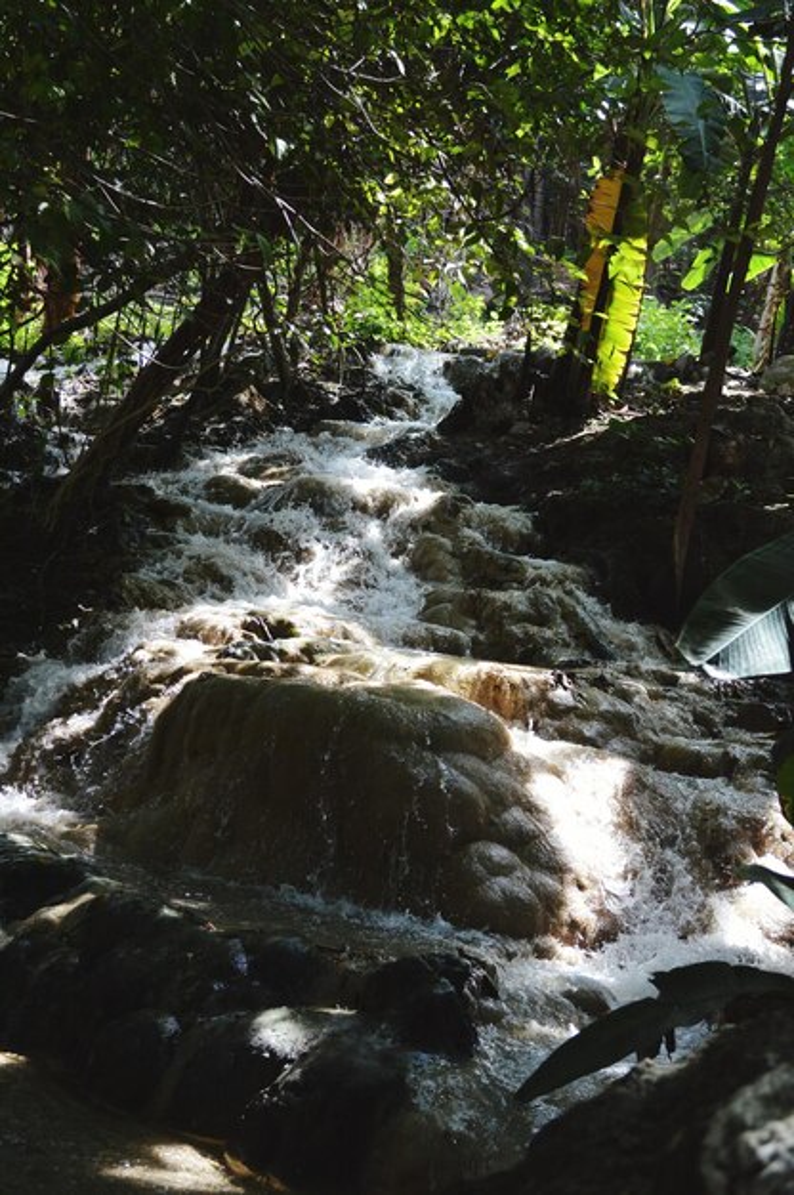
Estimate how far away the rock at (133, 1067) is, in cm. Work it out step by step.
Opposite edges: (152, 1010), (108, 1101)
Physical span ~ 28.2 cm
Span in the image = sqrt((152 - 108)**2 + (1101 - 1010)**2) = 101 px
Focal length ~ 1150 px
Distance = focal length * physical span / span in the image = 1150 * 28.2 / 101 = 321.1 cm
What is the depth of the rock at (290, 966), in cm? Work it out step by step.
Opposite edges: (248, 968), (342, 968)
Physical span ~ 28.6 cm
Span in the image = 342 - 248 = 94 px
Distance = focal length * physical span / span in the image = 1150 * 28.6 / 94 = 349.9 cm
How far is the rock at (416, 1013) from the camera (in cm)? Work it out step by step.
Opposite edges: (358, 995), (488, 995)
Physical span ~ 36.9 cm
Span in the image = 488 - 358 = 130 px
Distance = focal length * physical span / span in the image = 1150 * 36.9 / 130 = 326.4 cm
